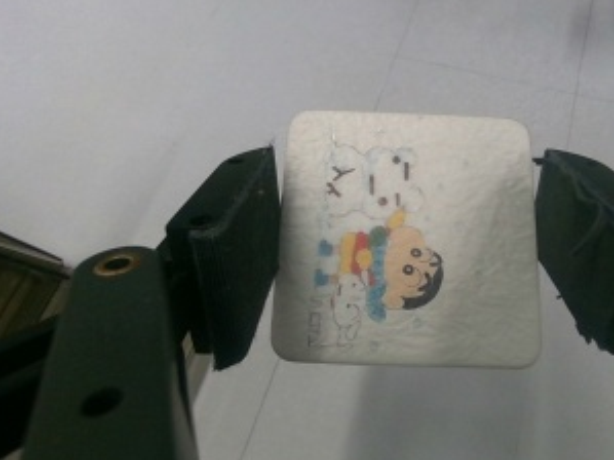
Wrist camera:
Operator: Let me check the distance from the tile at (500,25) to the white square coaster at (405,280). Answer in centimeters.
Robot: approximately 19.7cm
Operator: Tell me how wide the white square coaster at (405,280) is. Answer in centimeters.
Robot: approximately 5.3cm
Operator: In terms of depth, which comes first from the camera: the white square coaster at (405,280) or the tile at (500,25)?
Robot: the white square coaster
